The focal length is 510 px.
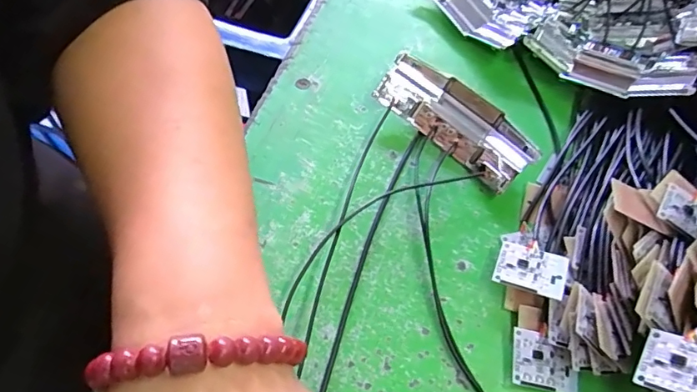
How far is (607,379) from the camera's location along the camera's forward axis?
0.772ft

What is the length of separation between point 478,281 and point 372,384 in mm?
75

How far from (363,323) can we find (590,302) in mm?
104

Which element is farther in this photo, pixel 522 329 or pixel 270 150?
pixel 270 150

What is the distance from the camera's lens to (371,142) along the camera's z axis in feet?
1.000

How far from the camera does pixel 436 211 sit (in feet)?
0.915

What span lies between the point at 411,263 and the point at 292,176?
0.273 feet

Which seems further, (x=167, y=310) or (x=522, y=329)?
(x=522, y=329)

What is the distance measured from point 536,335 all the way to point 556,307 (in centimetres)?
1.6

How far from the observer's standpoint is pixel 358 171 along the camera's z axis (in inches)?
11.57

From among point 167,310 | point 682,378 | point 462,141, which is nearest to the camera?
point 167,310

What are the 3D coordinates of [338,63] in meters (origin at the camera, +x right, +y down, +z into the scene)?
(-0.006, -0.088, 0.342)

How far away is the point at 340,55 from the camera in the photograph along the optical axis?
13.67 inches

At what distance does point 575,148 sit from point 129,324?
0.835 feet

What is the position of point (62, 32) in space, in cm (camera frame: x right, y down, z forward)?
(-12.0, -6.8, 21.4)

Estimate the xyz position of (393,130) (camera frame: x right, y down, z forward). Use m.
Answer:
(0.027, -0.040, 0.308)

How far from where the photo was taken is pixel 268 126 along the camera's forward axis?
12.21 inches

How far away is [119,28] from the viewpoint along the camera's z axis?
8.60 inches

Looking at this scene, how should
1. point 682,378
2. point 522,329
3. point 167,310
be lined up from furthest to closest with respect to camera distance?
point 522,329 → point 682,378 → point 167,310

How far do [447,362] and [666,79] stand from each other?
21.1 centimetres

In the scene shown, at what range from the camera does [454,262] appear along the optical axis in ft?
0.866

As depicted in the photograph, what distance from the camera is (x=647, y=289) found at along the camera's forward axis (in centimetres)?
20.9

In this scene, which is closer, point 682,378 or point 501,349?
point 682,378
